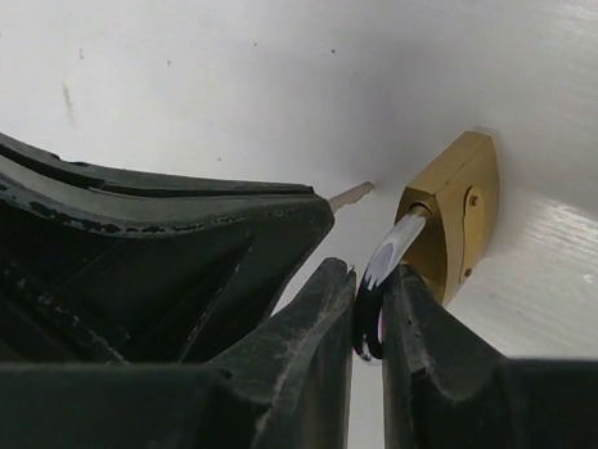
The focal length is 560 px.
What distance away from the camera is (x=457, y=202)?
0.146 meters

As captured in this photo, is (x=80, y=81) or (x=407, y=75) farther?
(x=80, y=81)

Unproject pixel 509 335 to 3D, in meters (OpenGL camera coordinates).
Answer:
(0.075, -0.039, -0.190)

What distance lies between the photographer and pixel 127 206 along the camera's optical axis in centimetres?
13.4

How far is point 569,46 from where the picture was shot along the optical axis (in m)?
0.142

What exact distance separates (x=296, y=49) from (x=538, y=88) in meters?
0.094

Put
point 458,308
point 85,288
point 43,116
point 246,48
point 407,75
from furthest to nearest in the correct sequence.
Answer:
point 43,116
point 246,48
point 458,308
point 407,75
point 85,288

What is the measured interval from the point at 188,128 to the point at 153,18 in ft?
0.167

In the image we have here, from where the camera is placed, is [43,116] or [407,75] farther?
[43,116]

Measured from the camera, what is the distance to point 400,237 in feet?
0.429

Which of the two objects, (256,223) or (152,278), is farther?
(256,223)

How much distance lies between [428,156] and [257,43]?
0.085 metres

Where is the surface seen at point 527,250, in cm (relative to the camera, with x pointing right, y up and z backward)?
(7.5, -0.9, -17.3)

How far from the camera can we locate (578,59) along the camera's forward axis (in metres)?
0.142

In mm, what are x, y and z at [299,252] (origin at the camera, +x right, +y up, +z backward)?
(1, -9, -183)

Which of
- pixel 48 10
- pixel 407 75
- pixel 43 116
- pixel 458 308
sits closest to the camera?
pixel 407 75

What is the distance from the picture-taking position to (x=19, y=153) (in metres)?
0.131

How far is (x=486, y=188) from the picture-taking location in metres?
0.161

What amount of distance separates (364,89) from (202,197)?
7.4 cm

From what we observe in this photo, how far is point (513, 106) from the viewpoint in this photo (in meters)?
0.159

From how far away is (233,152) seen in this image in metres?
0.254

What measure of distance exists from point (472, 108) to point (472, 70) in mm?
12

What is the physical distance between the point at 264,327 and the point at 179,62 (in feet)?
0.620
